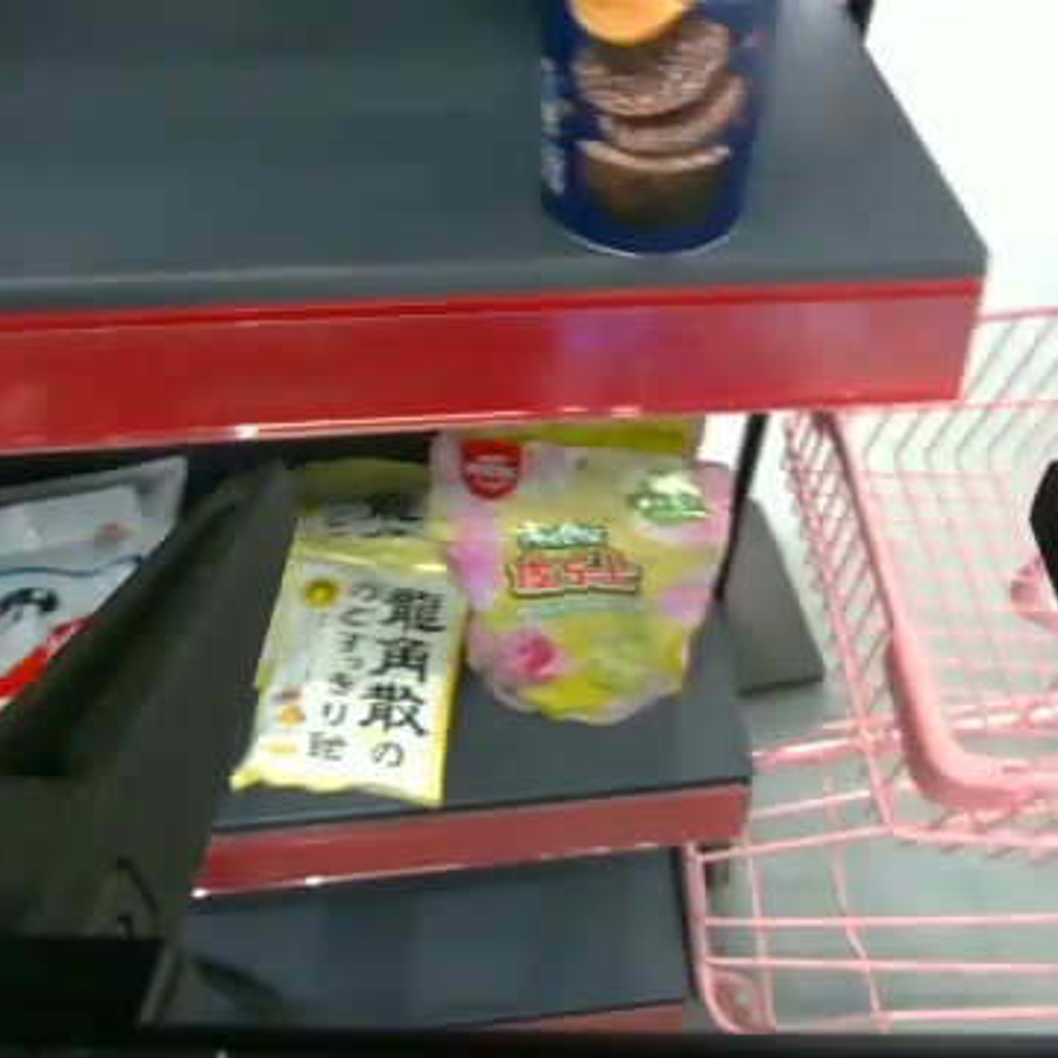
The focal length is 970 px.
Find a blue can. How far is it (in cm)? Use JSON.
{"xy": [656, 63], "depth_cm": 24.3}
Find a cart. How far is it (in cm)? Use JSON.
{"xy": [944, 900], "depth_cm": 105.7}
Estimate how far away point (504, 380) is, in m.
0.294
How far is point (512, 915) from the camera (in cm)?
95.6
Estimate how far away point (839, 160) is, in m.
0.327
